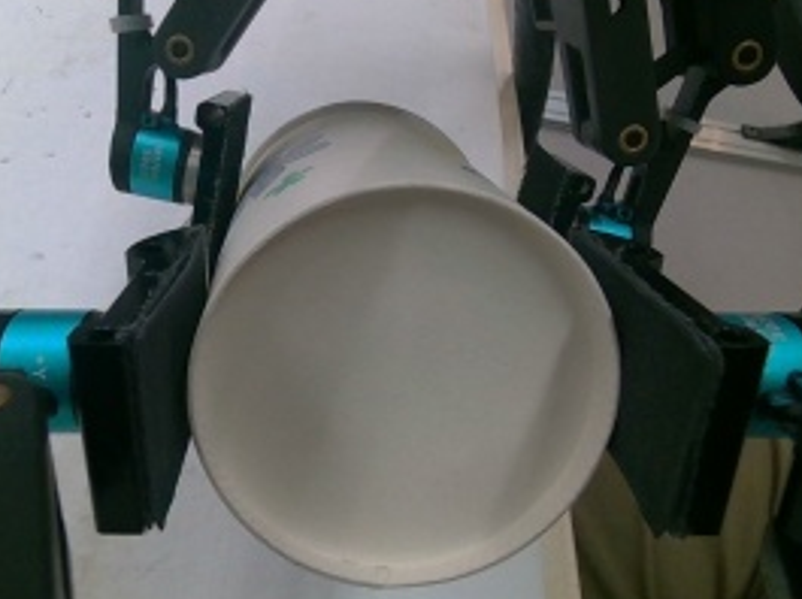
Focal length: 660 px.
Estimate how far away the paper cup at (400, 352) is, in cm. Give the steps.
Physical span ≈ 5.3 cm
Opposite edges: (211, 296), (614, 417)
Span in the image = sqrt((614 - 211)^2 + (417 - 296)^2) = 421 px
Depth = focal length * physical span / span in the image = 660 * 5.3 / 421 = 8.3 cm
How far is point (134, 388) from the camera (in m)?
0.075
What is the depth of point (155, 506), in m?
0.082
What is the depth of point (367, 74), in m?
0.336
